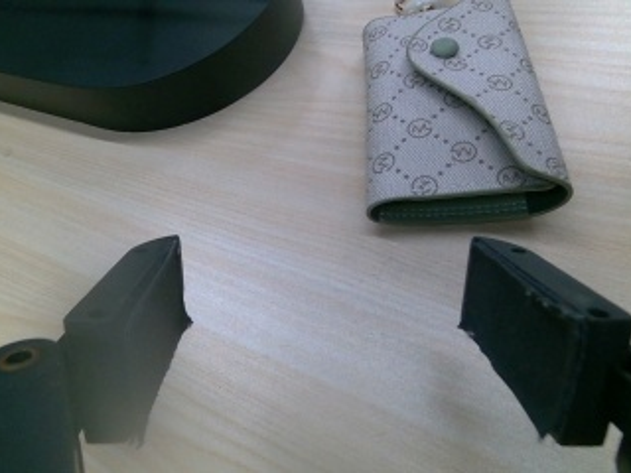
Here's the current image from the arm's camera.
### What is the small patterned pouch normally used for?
Holding keys or small items

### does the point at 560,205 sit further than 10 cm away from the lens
Yes

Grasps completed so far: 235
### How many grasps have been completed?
235 grasps

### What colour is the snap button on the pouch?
Dark green

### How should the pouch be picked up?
Grip it gently across its sides, keeping the flap closed.

